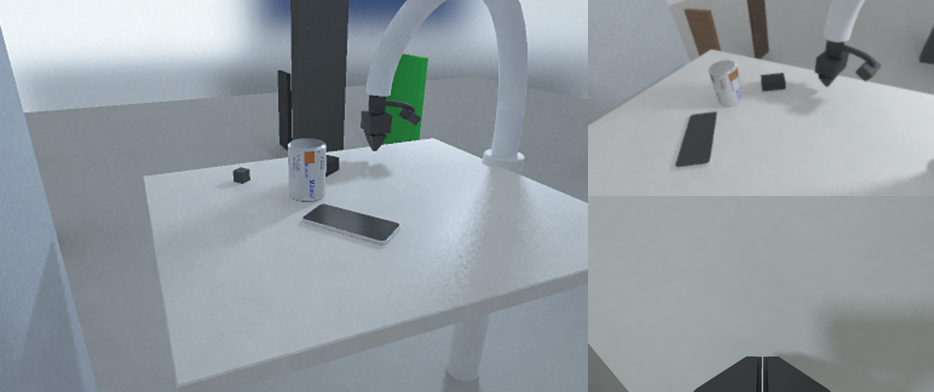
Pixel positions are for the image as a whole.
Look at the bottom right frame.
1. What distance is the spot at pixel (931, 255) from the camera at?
9.8 cm
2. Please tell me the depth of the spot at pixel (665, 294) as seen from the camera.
10.5 cm
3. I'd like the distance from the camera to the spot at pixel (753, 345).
12.5 cm
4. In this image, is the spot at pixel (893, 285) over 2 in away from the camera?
Yep
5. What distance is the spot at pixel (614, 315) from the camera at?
11.1 cm
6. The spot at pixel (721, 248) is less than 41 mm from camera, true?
Nope
